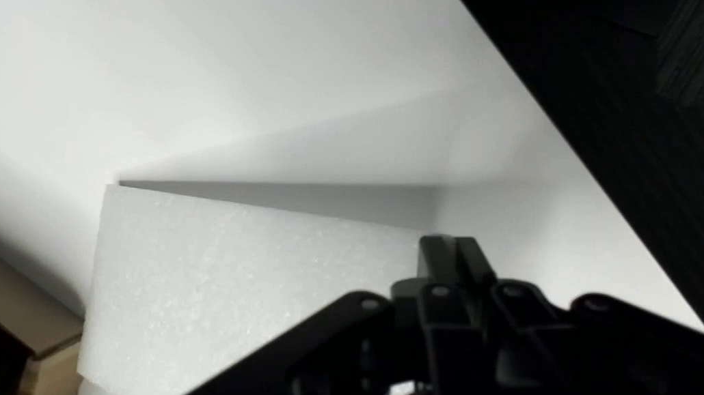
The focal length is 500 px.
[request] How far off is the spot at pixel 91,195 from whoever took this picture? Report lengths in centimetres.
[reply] 31.9
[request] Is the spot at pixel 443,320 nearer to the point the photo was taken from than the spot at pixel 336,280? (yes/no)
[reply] Yes
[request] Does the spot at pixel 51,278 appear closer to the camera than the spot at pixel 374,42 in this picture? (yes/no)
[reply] No
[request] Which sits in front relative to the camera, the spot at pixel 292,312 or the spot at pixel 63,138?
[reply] spot at pixel 292,312
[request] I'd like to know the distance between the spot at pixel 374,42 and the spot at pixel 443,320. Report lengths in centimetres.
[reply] 16.6
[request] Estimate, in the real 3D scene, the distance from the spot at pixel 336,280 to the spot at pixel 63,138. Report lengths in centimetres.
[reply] 20.8
